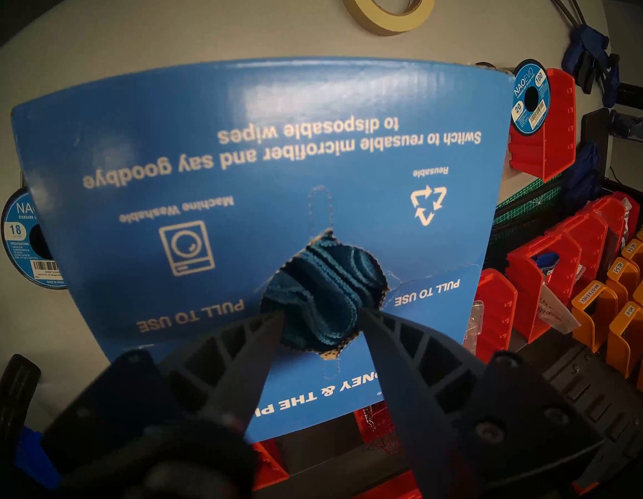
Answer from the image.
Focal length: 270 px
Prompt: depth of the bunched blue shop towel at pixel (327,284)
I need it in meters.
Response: 0.109 meters or so.

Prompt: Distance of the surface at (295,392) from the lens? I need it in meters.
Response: Estimated at 0.135 meters.

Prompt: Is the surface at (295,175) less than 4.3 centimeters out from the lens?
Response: no

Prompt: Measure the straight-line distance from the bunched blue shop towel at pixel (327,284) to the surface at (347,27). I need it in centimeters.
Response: Around 30.9 centimeters, point to point.

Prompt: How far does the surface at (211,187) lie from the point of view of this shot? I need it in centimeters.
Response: 8.5 centimeters, roughly.

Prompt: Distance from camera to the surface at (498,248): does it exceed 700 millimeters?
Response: no

